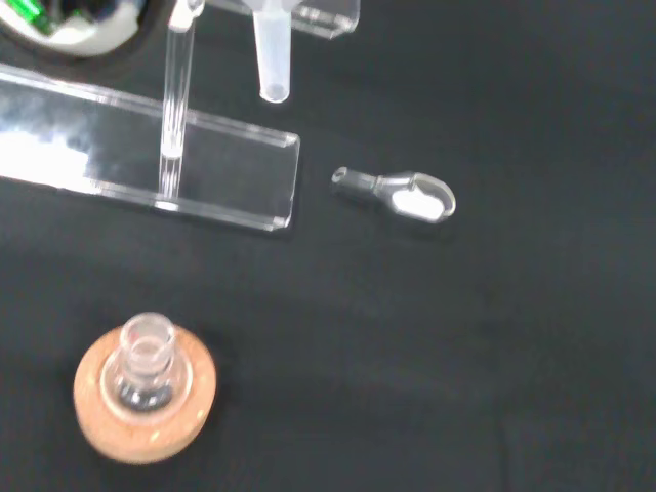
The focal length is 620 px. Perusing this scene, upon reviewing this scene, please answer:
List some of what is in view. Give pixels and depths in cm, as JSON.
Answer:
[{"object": "flask", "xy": [147, 360], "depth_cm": 31.9}]

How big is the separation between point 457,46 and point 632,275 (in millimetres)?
299

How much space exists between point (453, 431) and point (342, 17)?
0.28m

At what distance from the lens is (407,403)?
43.5 cm

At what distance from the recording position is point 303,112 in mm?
563

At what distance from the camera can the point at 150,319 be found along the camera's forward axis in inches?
12.72

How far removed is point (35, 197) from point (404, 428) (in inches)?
11.92

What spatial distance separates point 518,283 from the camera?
52.2cm

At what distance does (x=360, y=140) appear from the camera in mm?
564

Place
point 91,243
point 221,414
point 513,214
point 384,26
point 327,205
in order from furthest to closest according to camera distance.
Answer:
point 384,26
point 513,214
point 327,205
point 91,243
point 221,414

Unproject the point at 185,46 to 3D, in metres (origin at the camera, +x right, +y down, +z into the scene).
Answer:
(-0.093, -0.127, 0.400)

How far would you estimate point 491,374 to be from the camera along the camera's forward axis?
18.38 inches

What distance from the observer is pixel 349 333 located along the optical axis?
452 millimetres

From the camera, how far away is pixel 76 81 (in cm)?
51.0

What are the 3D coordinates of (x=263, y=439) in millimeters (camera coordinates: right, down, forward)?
(-42, 121, 395)

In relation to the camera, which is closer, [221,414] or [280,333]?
[221,414]

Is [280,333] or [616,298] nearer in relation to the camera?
[280,333]

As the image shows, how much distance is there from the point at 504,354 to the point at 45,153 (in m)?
0.38
